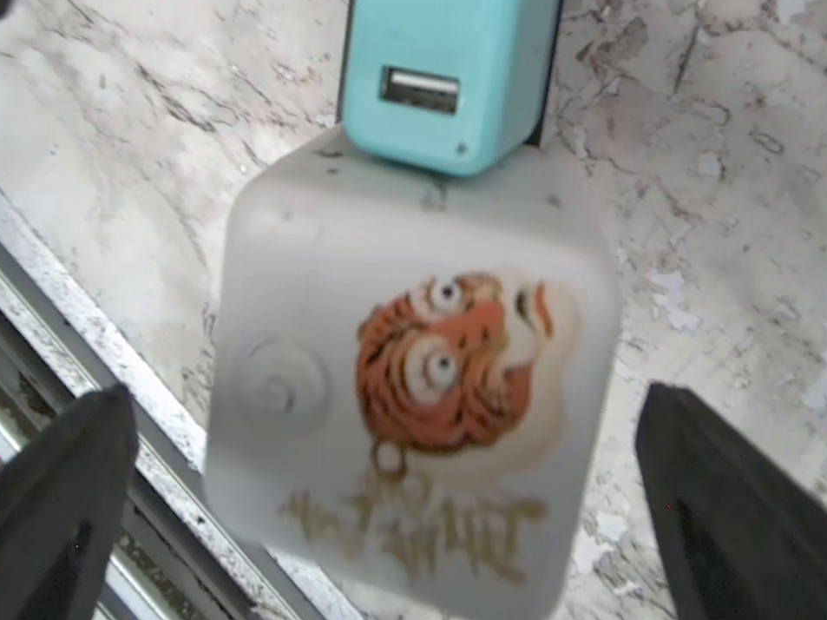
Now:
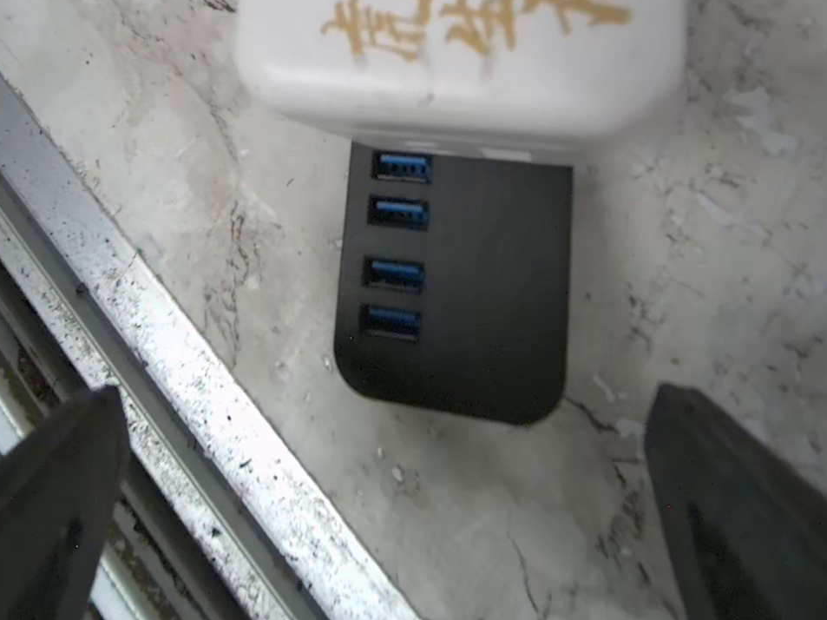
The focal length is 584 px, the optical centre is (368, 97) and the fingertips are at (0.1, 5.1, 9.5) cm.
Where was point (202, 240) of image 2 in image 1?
[177, 330]
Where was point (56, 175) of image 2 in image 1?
[34, 246]
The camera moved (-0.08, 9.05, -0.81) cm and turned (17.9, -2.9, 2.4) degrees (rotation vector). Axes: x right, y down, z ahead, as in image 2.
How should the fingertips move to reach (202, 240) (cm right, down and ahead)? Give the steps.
Same point in image 1: (177, 330)
Lens distortion: small
Corrected for the turn = (177, 330) rotated by (-17.9, 2.9, -2.4) degrees = (190, 584)
Shift in y = 584 - 240 = 344 px
Pixels from centre = 584 - 97 = 487 px
Depth = (focal length * move down - pixels from centre * move ahead) / shift = (584 * 9.05 - 487 * (-0.81)) / 344 = (5285.2 - (-394.47)) / 344 = 5679.67 / 344 = 16.5 cm
Right of the camera ~ -4.7 cm
Down from the camera ~ 3.8 cm
From the fingertips = (right, down, depth) - fingertips = (-4.7, 3.8, 16.5) - (0.1, 5.1, 9.5) = (-4.8, -1.3, 7.0) cm
Would closing now pinch that exact spot? no
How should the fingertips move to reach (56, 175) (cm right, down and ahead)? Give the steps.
Same point in image 1: (34, 246)
Lens distortion: small
Corrected for the turn = (34, 246) rotated by (-17.9, 2.9, -2.4) degrees = (38, 473)
Shift in y = 473 - 175 = 298 px
Pixels from centre = 473 - 97 = 376 px
Depth = (focal length * move down - pixels from centre * move ahead) / shift = (584 * 9.05 - 376 * (-0.81)) / 298 = (5285.2 - (-304.56)) / 298 = 5589.76 / 298 = 18.8 cm
Right of the camera = (x - centre x) * depth / focal length = (56 - 368) * 18.8 / 584 = -10.0 cm
Down from the camera = (y - centre y) * depth / focal length = (175 - 97) * 18.8 / 584 = 2.5 cm
From the fingertips = (right, down, depth) - fingertips = (-10.0, 2.5, 18.8) - (0.1, 5.1, 9.5) = (-10.1, -2.6, 9.3) cm
Would closing now pinch that exact spot? no
